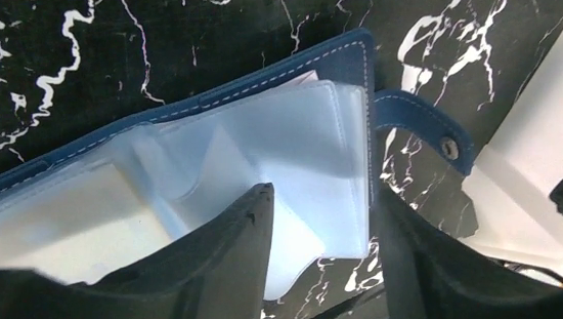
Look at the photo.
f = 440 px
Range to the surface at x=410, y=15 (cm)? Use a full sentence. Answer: The depth of the surface at x=410, y=15 is 15.5 cm.
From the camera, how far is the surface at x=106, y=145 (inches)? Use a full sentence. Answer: The surface at x=106, y=145 lies at roughly 5.1 in from the camera.
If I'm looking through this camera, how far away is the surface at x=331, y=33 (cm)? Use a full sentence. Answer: The surface at x=331, y=33 appears at a camera distance of 14.4 cm.
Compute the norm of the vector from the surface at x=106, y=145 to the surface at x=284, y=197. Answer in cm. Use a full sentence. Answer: A straight line from the surface at x=106, y=145 to the surface at x=284, y=197 would be 6.3 cm long.
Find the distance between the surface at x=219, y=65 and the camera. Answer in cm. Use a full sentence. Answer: The surface at x=219, y=65 has a depth from the camera of 13.4 cm.
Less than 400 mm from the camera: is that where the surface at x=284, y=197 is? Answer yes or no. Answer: Yes.
